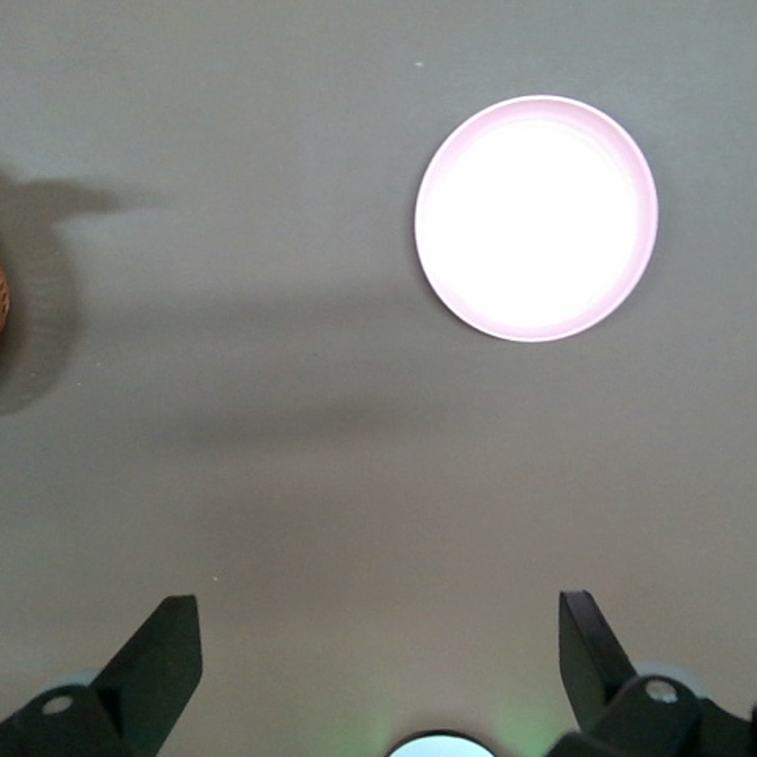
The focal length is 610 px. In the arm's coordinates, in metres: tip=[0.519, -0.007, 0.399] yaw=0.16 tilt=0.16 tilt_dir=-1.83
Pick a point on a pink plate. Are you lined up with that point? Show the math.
Pink plate: pixel (536, 204)
Spot straight below the gripper: (432, 332)
Error right in the image ~ 0.088 m
Error up in the image ~ 0.111 m
Image right, in the arm's axes = (cos(yaw), sin(yaw)) = (cos(0.16), sin(0.16)) = (0.987, 0.159)
Image up, in the arm's axes = (-sin(yaw), cos(yaw)) = (-0.159, 0.987)
Move = error right * image right + error up * image up = 0.088 * (0.987, 0.159) + 0.111 * (-0.159, 0.987) = (0.069, 0.124) m
Target = tip + move = (0.519, -0.007) + (0.069, 0.124) = (0.588, 0.117) m
Length of the move = sqrt(0.069**2 + 0.124**2) = 0.142 m
Lined up (within 0.02 m)? 0.142 >= 0.02, so no
